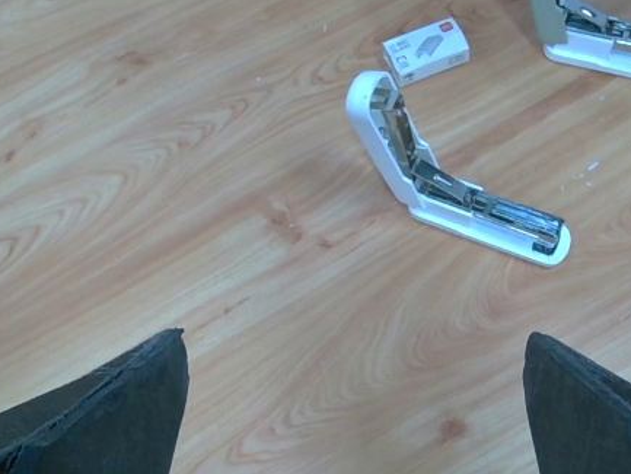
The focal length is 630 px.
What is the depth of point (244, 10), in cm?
47.9
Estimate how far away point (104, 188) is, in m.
0.437
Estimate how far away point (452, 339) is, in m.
0.390
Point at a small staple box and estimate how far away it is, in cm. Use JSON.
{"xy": [427, 50], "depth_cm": 43.8}
